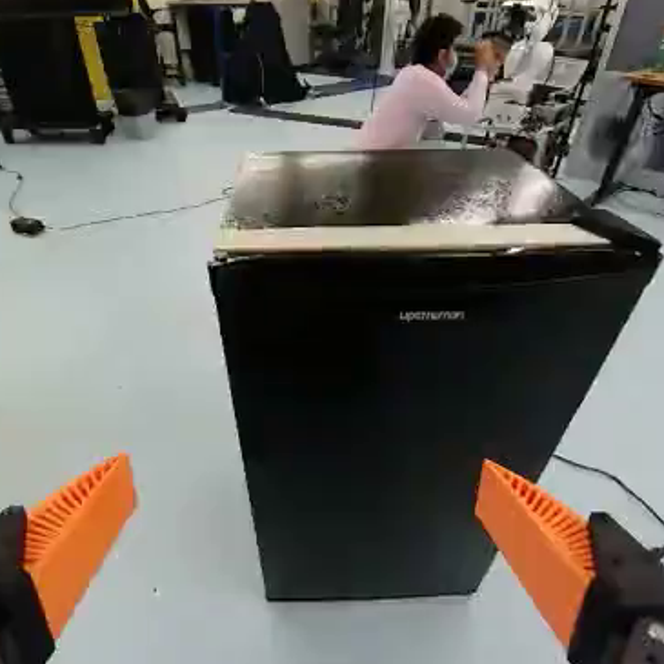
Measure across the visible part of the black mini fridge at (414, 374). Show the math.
Real span ≈ 45.7 cm
Opposite edges: (228, 377), (599, 372)
Span in pixels = √((599 - 228)² + (377 - 372)²) = 371 px
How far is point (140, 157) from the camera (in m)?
3.633
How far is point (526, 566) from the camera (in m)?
0.144
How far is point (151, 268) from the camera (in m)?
2.098
